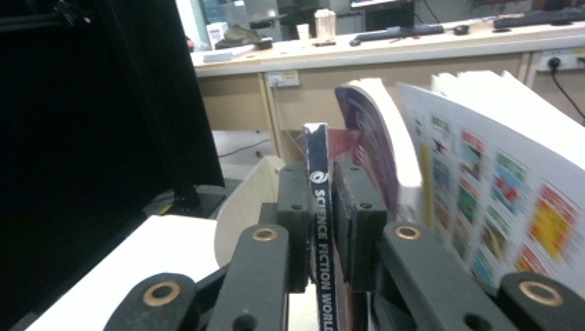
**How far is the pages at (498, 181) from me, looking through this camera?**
approximately 6.6 in

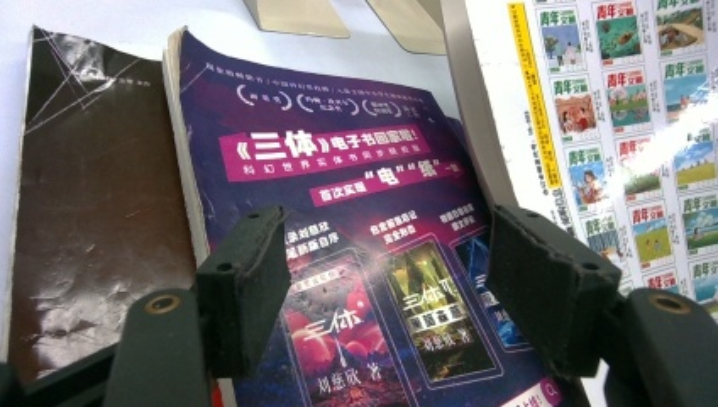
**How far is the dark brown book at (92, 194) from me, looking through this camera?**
approximately 5.7 in

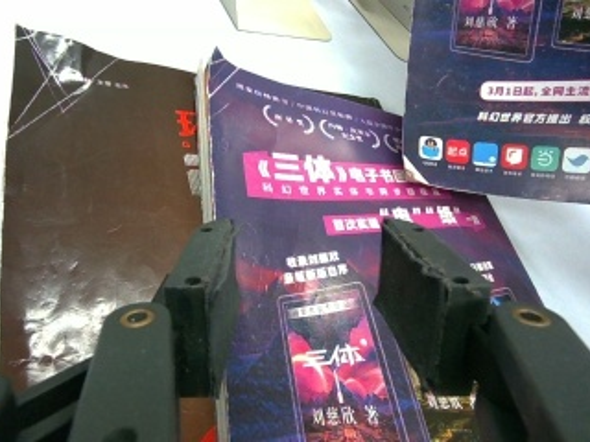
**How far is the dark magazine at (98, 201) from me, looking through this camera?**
approximately 5.8 in

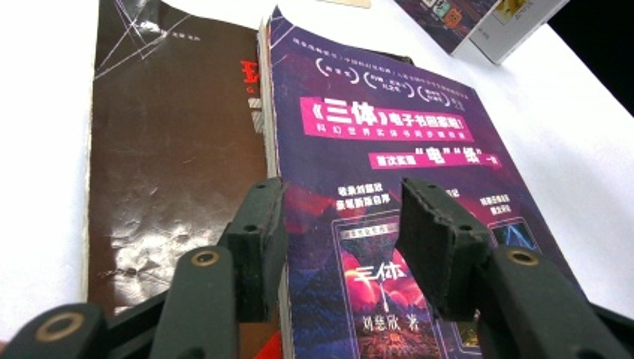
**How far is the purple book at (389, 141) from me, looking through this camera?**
approximately 7.2 in

